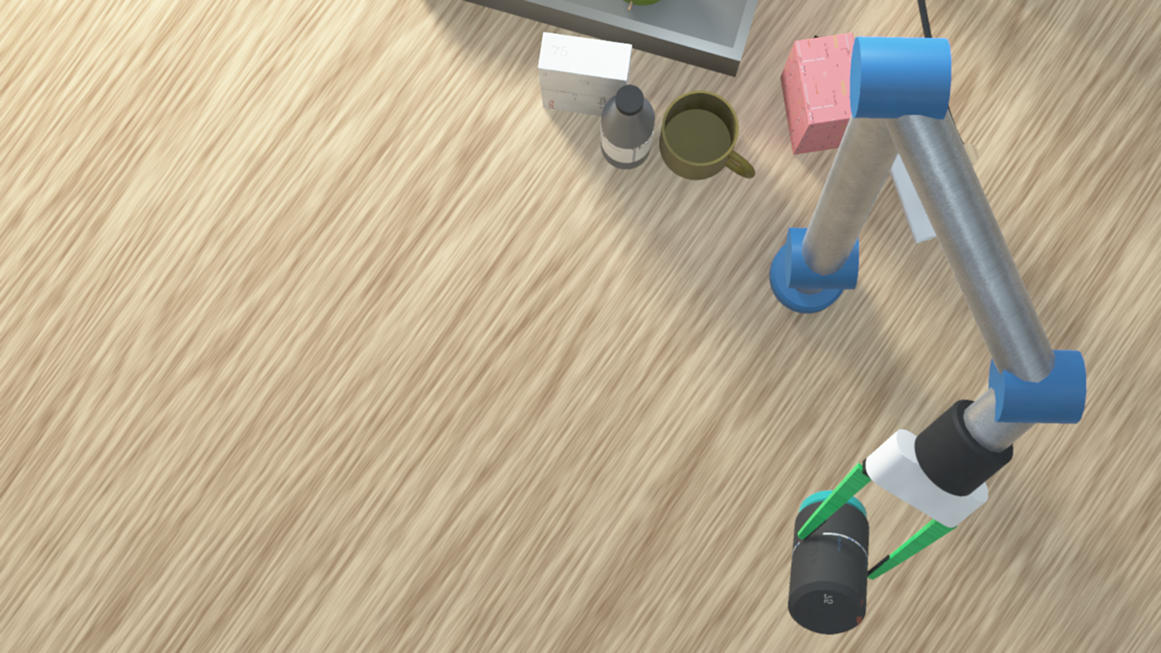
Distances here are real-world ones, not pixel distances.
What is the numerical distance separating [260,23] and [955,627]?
1.082m

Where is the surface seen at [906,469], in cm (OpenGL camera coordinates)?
(30.7, -13.5, -169.8)

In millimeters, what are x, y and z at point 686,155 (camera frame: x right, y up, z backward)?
(125, 202, -2132)

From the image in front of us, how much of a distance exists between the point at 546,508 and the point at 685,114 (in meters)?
0.492

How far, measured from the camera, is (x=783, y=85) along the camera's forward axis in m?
2.129

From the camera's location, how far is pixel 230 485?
2096mm

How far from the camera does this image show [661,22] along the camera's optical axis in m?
2.151

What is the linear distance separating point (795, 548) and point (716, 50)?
0.603 m

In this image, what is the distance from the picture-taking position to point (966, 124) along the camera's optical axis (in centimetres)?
213.7

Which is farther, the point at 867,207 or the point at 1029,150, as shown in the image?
the point at 1029,150

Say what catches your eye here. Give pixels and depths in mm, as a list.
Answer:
- mug (701,137): 2134 mm
- jar (830,568): 1759 mm

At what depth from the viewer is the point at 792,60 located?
2.026 meters

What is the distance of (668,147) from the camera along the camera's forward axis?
205.1cm

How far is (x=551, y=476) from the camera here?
6.872 feet

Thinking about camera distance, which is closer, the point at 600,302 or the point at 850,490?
the point at 850,490

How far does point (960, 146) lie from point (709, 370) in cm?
65.9

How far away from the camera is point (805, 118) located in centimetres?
199.3
